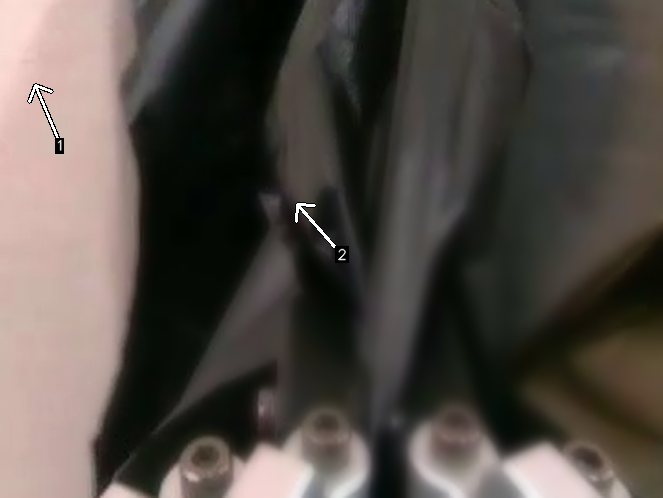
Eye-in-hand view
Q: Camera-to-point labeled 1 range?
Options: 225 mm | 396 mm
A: 225 mm
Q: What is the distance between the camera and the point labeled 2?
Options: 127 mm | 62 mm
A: 127 mm
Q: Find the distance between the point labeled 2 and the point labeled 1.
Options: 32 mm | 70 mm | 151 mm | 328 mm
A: 151 mm
